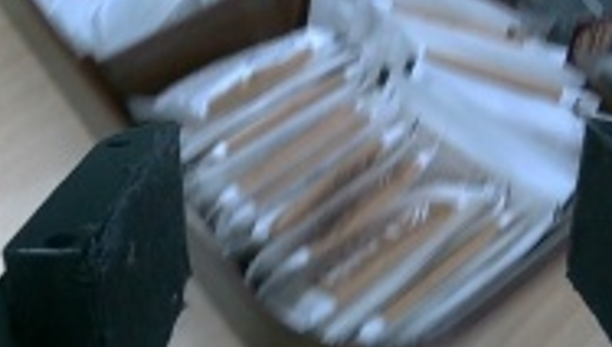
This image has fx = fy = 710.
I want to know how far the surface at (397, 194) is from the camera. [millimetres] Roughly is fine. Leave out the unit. 198
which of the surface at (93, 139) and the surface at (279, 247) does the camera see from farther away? surface at (93, 139)
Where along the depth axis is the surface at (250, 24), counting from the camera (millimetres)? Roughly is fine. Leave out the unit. 242
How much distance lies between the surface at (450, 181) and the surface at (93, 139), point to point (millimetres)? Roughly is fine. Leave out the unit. 132
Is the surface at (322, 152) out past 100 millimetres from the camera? yes
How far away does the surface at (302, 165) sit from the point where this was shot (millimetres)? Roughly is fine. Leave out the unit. 199
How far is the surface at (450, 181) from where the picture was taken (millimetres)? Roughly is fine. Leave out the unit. 202
